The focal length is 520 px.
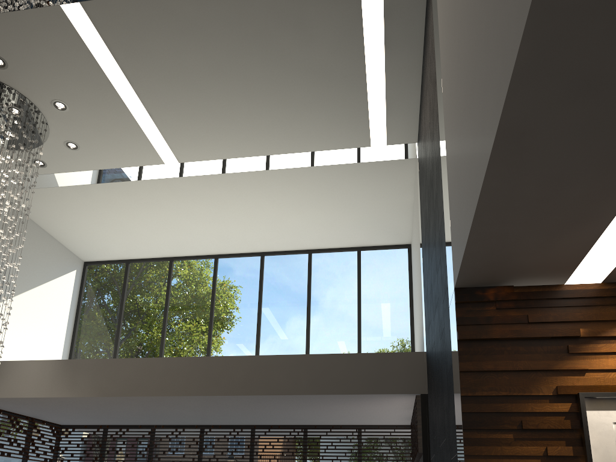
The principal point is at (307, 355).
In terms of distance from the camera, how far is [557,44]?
4.82ft

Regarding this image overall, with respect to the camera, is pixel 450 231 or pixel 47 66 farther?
pixel 47 66

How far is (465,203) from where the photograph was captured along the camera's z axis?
2.58 meters

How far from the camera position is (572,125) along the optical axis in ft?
5.82

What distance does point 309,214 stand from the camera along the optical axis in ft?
26.6

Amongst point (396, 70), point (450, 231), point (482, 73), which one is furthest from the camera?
point (396, 70)

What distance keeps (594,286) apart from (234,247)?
23.2 ft

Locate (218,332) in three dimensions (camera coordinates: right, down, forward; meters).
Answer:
(-1.56, -0.41, 9.07)

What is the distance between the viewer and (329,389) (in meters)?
6.07

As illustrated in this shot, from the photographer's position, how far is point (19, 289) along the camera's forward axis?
26.8 feet

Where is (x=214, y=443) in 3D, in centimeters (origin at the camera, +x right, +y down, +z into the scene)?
(-154, 144, 852)

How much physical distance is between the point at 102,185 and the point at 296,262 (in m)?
3.36

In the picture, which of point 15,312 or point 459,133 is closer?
point 459,133

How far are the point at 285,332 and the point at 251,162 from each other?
294 centimetres

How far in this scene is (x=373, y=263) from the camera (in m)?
8.97

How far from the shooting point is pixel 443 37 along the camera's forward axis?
3407mm

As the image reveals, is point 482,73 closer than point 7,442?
Yes

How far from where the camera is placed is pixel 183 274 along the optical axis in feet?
31.2

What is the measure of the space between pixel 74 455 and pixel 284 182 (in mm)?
5731

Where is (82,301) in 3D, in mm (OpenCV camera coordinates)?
(-4223, -1008, 9697)

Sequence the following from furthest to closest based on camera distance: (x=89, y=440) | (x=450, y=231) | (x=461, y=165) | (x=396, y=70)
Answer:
1. (x=89, y=440)
2. (x=396, y=70)
3. (x=450, y=231)
4. (x=461, y=165)

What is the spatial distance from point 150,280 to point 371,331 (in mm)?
4197

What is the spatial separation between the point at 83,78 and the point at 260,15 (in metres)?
2.15
